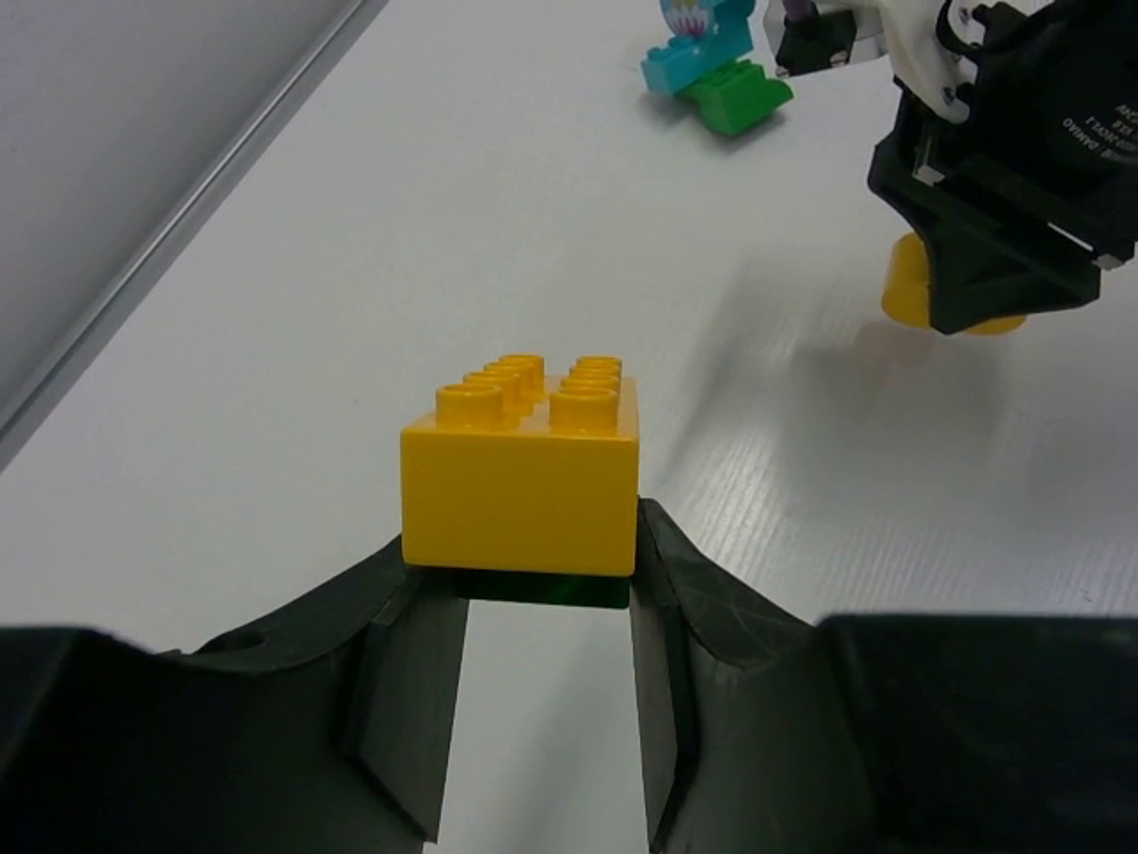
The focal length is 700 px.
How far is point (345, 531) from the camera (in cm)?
38.0
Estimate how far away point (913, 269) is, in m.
0.325
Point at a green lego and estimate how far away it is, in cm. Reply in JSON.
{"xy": [737, 96], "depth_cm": 41.5}
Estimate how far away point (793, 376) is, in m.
0.376
